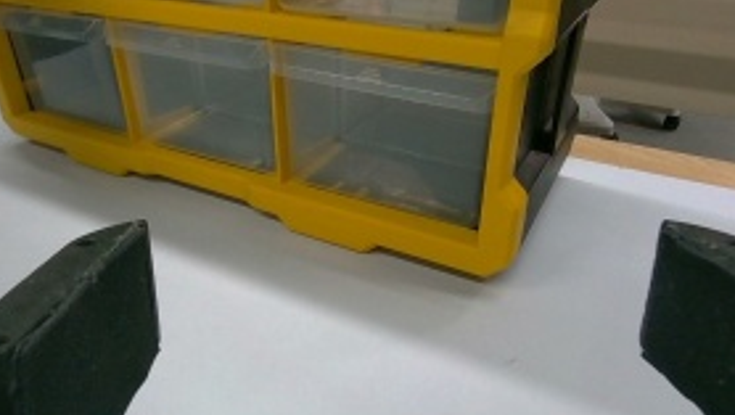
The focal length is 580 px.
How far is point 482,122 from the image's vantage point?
25.8 cm

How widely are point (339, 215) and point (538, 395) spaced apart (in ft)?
0.437

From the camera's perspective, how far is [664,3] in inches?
48.00

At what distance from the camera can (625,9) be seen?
1256mm

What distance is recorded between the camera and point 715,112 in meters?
1.283

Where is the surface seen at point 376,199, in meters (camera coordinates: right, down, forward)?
(0.005, -0.004, 0.307)

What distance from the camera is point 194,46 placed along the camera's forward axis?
0.308 metres

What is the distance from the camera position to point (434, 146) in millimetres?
279

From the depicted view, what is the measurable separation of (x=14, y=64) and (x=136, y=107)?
12.7cm

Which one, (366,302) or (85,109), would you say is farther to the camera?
(85,109)

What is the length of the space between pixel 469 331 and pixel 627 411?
0.069 metres

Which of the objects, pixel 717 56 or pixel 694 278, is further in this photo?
pixel 717 56

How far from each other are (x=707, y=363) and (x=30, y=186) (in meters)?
0.403

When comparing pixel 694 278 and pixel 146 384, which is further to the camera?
pixel 146 384

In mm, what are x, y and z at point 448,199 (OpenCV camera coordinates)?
(40, -4, 288)

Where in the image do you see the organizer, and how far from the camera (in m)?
(384, 223), 0.294 m

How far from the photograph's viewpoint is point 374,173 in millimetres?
304

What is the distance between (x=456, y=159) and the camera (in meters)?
0.276
